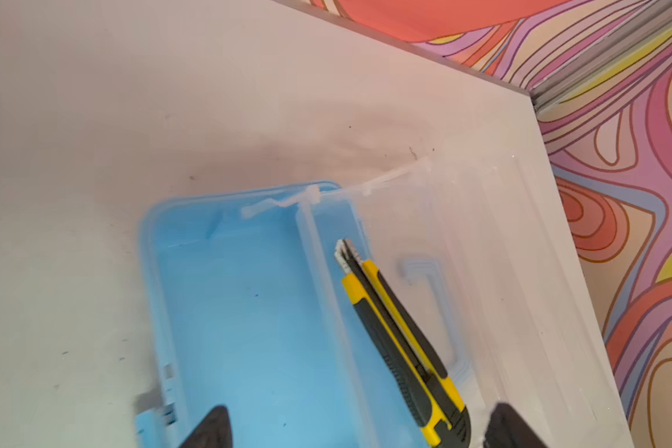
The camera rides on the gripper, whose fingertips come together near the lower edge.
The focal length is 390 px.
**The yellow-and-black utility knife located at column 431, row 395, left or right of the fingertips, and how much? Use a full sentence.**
The side-to-side move that centers the gripper on the yellow-and-black utility knife located at column 431, row 395 is 5.4 centimeters to the right.

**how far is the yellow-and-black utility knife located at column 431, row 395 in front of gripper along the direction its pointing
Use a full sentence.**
The forward offset of the yellow-and-black utility knife located at column 431, row 395 from the gripper's fingertips along the tool axis is 12.6 centimeters.

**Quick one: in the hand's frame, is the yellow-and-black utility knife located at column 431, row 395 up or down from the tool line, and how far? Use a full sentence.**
The TCP, moving up or down in the gripper's frame to center on the yellow-and-black utility knife located at column 431, row 395, needs to go 14.2 centimeters down.

